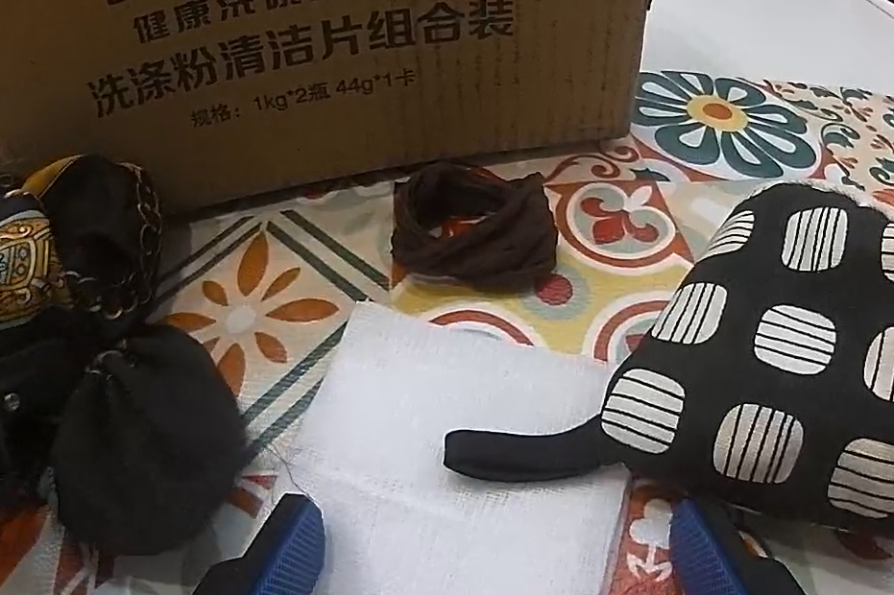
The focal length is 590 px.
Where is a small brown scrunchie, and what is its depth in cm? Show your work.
Position in the image: (511, 249)
Opposite edges: (395, 218), (556, 237)
Size in pixels = √((556 - 395)² + (237 - 218)²) = 162 px
Real size ≈ 4.5 cm
Depth = focal length · real size / size in pixels = 590 · 4.5 / 162 = 16.4 cm
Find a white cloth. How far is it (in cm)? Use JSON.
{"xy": [473, 586], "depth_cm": 11.2}
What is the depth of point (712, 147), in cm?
21.3
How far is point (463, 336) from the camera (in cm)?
15.0
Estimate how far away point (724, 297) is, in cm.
12.0
